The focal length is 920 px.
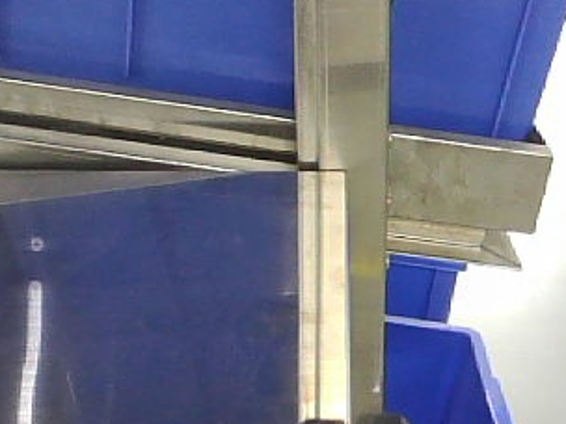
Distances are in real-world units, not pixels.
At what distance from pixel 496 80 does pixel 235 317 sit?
0.361 metres

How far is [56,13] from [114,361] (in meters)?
0.378

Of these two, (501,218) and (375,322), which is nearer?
(375,322)

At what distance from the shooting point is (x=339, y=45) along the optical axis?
24.34 inches

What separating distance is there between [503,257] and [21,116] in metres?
0.399

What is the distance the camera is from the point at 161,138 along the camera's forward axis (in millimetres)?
699

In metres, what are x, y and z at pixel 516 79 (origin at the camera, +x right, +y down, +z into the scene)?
(0.182, -0.104, 0.718)

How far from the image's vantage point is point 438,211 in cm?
72.2

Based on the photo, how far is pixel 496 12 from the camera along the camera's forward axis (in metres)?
0.698

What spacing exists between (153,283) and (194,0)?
290 millimetres

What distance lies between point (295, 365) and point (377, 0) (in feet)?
0.938

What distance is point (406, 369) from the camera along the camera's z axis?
1336 millimetres

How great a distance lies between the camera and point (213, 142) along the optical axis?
0.694m

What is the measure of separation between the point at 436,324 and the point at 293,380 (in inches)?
37.16

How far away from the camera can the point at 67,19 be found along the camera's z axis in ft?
2.347

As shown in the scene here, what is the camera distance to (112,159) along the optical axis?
0.671 meters

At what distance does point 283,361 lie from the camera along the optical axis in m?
0.417

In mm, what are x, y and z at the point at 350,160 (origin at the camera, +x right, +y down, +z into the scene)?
(47, -36, 650)

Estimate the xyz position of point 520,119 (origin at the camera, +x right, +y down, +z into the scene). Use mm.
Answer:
(189, -74, 732)
